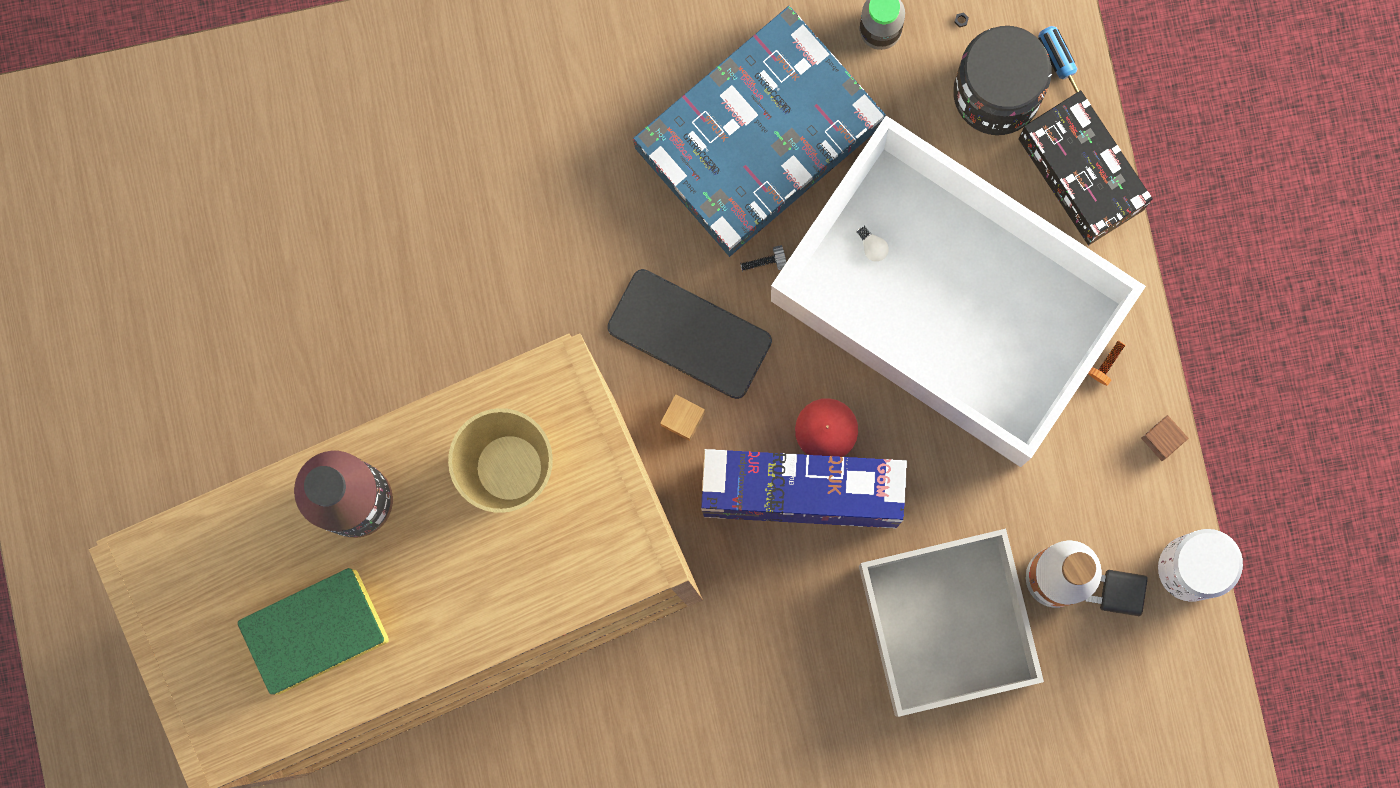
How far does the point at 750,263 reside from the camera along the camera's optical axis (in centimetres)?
301.8

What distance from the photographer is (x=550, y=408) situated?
2.451 meters

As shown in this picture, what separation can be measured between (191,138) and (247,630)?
0.810 m

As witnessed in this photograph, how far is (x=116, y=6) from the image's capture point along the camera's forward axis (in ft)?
12.800

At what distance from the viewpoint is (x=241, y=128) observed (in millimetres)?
3059

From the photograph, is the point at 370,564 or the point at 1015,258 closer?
the point at 370,564

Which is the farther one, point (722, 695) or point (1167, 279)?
point (1167, 279)

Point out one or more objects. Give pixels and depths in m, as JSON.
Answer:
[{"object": "box", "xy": [803, 488], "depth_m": 2.856}, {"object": "jar", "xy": [1002, 80], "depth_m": 2.917}]

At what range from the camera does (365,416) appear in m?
3.028

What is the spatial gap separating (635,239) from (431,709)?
542 mm

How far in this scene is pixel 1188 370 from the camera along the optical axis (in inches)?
150.62

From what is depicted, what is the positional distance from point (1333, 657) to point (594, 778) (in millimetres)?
1205

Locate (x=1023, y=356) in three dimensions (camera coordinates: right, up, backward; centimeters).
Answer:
(32.4, 3.8, -301.6)

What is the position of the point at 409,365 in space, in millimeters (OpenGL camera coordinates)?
(-292, 29, -3032)

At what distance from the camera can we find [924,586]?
2.996 m

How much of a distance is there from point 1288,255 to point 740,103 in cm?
111.2

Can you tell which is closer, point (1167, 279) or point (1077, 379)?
point (1077, 379)

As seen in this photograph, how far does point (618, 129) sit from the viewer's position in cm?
305.0
